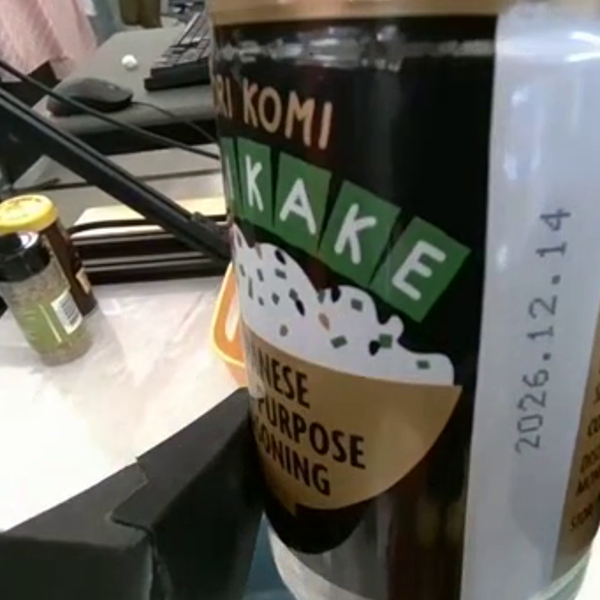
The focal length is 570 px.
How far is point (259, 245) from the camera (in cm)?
7.1
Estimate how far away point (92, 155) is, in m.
0.493
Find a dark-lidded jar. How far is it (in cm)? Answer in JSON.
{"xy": [27, 277], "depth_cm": 43.0}
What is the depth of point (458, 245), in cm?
6.1
